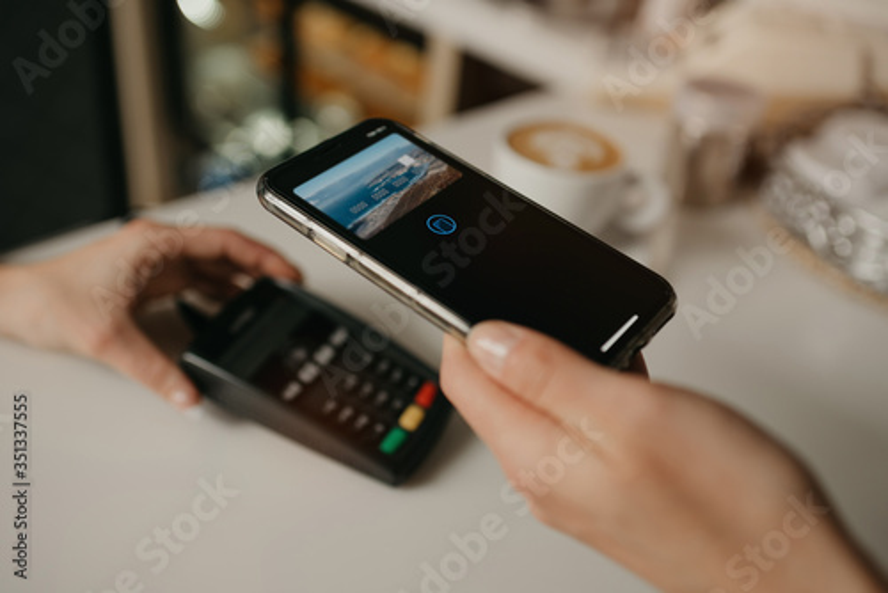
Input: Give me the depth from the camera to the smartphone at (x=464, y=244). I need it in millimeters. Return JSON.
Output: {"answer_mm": 400}
